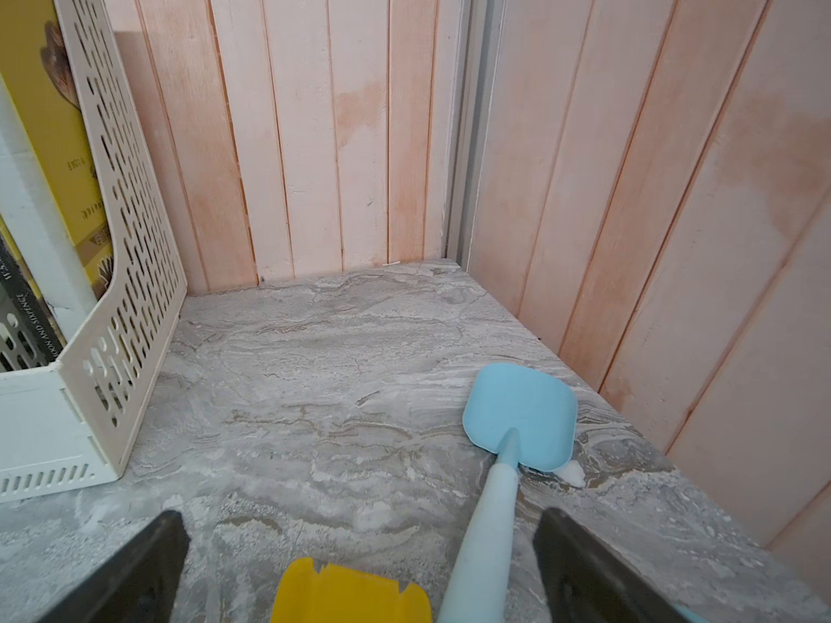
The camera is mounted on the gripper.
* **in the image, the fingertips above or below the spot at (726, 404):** below
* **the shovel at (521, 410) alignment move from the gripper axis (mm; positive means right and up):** 115, -90
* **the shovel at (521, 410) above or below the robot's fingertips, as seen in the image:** above
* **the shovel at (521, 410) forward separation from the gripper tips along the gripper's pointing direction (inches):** 6.2
